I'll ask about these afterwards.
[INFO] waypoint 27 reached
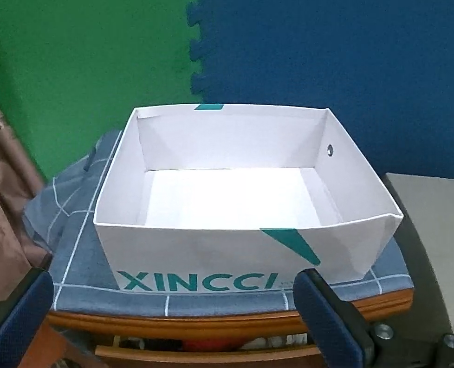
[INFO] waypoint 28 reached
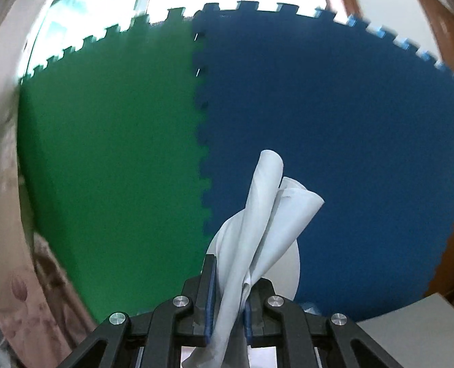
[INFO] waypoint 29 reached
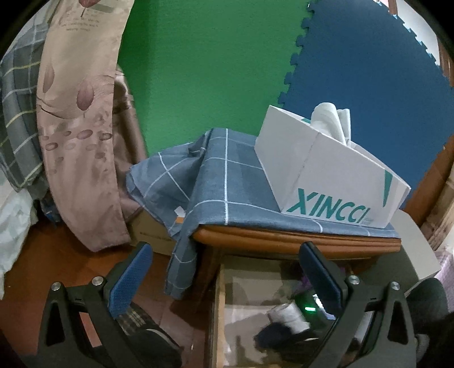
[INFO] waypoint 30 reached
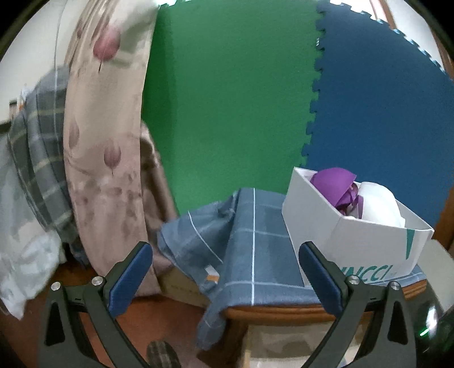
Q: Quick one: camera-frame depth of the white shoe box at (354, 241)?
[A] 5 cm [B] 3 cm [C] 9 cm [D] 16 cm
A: D
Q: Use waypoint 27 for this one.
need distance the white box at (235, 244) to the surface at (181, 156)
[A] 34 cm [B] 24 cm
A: B
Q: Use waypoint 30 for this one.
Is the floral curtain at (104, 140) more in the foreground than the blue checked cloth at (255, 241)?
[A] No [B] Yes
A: A
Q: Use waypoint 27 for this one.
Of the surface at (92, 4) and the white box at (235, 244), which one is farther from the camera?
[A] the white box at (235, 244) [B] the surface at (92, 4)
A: B
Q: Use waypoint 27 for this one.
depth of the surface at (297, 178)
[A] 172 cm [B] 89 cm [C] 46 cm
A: C
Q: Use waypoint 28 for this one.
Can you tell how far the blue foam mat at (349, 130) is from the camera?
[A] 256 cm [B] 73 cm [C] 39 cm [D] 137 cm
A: C
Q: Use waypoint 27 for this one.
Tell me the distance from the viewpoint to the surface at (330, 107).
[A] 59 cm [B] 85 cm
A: A
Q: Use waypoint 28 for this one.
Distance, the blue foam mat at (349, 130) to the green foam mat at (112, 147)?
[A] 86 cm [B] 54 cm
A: B
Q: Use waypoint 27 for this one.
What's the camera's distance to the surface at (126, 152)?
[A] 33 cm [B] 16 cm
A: A
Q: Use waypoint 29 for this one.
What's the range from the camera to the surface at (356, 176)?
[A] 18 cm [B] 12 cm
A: A
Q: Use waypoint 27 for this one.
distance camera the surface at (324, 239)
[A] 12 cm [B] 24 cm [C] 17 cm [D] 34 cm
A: B
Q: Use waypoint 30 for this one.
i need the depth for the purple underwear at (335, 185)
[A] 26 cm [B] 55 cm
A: A
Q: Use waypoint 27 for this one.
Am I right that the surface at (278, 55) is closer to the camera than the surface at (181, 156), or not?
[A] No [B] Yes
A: A
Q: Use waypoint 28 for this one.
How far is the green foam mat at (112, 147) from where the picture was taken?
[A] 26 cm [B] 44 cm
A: B
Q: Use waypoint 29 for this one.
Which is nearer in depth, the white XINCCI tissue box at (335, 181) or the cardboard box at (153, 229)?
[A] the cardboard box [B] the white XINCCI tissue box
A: B
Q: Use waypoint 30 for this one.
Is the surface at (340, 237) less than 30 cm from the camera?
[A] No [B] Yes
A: B
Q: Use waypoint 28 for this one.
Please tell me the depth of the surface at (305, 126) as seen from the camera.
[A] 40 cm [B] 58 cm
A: A
